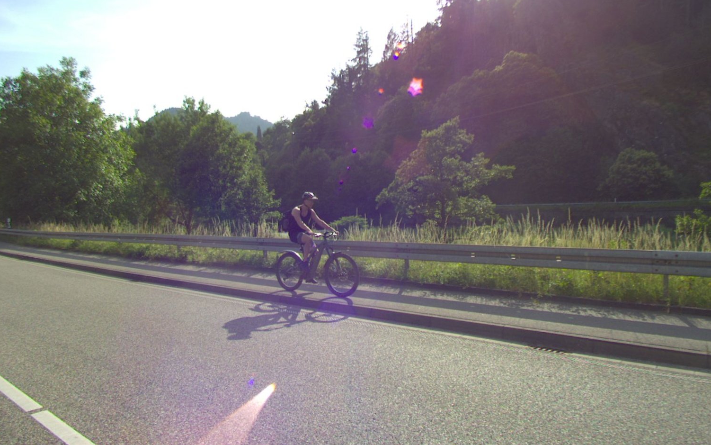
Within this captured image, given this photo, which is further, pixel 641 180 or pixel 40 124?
pixel 641 180

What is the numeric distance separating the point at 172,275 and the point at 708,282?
34.8 feet

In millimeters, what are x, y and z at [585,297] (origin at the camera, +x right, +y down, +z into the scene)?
(3249, 1032, 7006)

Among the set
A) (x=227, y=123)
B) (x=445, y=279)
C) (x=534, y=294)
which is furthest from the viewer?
(x=227, y=123)

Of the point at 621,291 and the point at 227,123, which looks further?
the point at 227,123

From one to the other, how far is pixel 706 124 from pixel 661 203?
22.2 metres

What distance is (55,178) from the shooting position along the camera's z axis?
29.0 m

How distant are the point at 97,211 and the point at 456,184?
906 inches

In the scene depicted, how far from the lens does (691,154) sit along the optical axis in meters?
72.8

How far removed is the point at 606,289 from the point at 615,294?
6.8 inches

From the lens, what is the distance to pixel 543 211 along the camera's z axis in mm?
72260

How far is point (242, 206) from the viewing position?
40.9 metres

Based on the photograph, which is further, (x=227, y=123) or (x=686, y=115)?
(x=686, y=115)

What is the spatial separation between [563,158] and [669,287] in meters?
81.1

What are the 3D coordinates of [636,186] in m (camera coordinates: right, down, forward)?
(40.53, -5.15, 71.52)

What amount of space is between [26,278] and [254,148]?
31.4 metres

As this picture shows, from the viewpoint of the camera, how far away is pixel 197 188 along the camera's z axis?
38.2 meters

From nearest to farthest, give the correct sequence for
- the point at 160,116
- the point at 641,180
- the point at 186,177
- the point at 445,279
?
the point at 445,279
the point at 186,177
the point at 160,116
the point at 641,180

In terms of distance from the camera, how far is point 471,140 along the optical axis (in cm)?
2817

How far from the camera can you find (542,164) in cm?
8197

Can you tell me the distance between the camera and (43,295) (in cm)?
912

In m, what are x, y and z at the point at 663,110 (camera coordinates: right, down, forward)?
(47.63, -16.95, 76.78)

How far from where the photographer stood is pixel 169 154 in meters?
43.8
